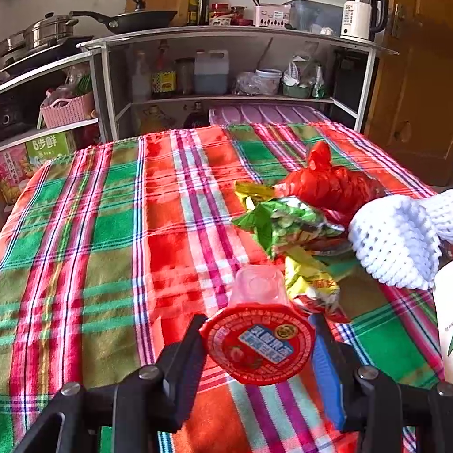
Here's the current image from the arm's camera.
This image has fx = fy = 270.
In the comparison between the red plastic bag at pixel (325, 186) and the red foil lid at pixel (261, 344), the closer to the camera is the red foil lid.
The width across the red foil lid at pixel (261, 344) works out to 4 cm.
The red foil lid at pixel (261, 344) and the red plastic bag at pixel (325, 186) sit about 17 cm from each other.
